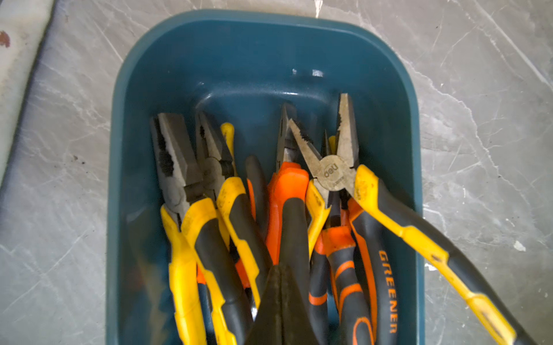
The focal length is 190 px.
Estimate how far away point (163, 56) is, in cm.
10.2
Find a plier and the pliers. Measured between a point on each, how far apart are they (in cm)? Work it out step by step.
Plier: pixel (337, 171), depth ≈ 11.2 cm
Pliers: pixel (223, 187), depth ≈ 12.2 cm
Offset across the image ≈ 6.9 cm
Depth offset = 12.2 - 11.2 = 1.0 cm
Straight-line distance = √(offset across the image² + depth offset²) = √(6.9² + 1.0²) = 7.0 cm
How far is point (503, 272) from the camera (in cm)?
19.5
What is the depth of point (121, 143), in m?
0.091
